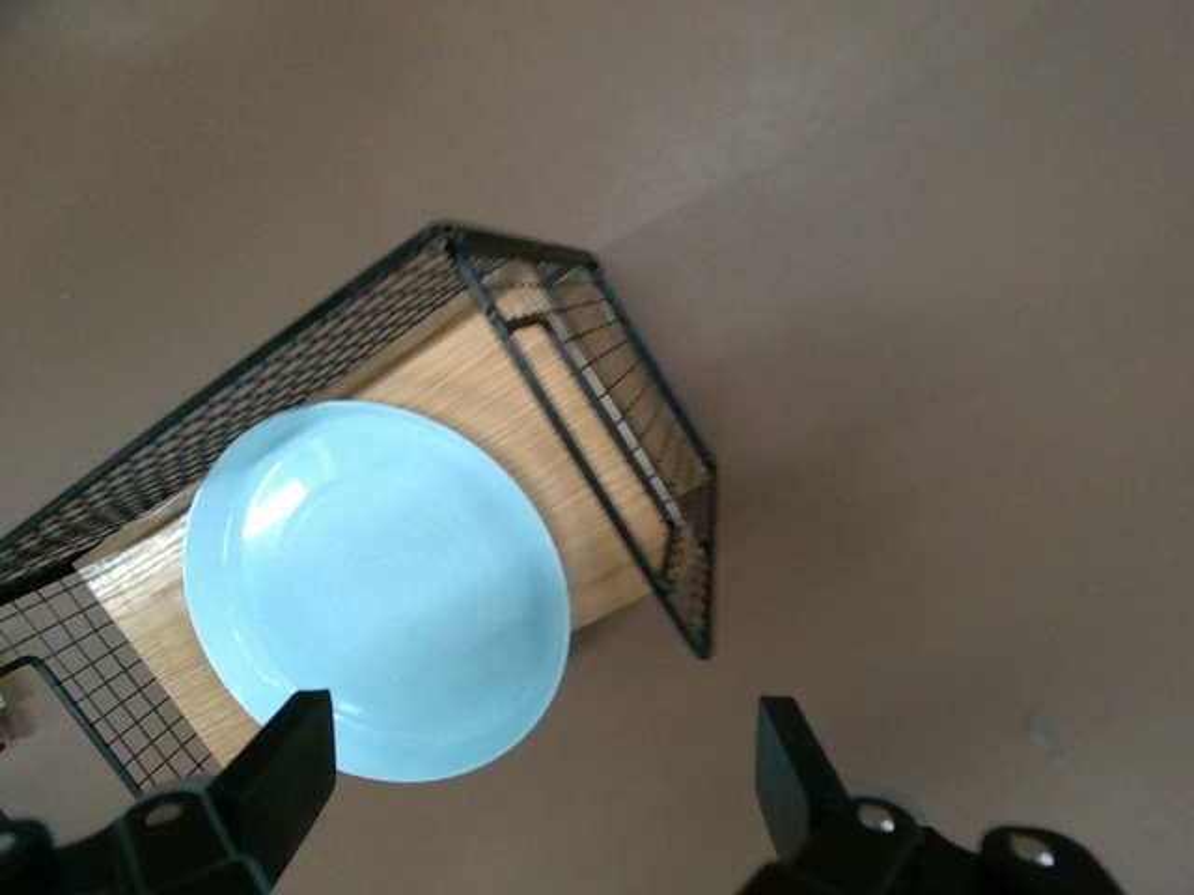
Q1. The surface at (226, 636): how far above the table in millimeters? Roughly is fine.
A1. roughly 177 mm

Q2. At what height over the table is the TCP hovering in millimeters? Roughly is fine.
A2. roughly 316 mm

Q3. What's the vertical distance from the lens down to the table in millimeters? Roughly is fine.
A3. roughly 457 mm

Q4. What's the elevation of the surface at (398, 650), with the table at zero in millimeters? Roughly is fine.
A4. roughly 167 mm

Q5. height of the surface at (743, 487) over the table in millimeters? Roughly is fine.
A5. roughly 0 mm

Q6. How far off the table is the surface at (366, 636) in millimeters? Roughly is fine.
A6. roughly 166 mm

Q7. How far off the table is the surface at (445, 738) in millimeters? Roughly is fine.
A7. roughly 170 mm

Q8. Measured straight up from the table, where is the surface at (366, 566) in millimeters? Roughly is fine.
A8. roughly 165 mm

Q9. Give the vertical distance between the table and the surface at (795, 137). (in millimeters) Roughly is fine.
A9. roughly 0 mm

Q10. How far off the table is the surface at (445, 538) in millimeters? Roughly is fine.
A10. roughly 165 mm

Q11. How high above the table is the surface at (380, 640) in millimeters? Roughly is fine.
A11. roughly 166 mm

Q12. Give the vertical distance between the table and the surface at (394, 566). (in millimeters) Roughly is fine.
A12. roughly 165 mm

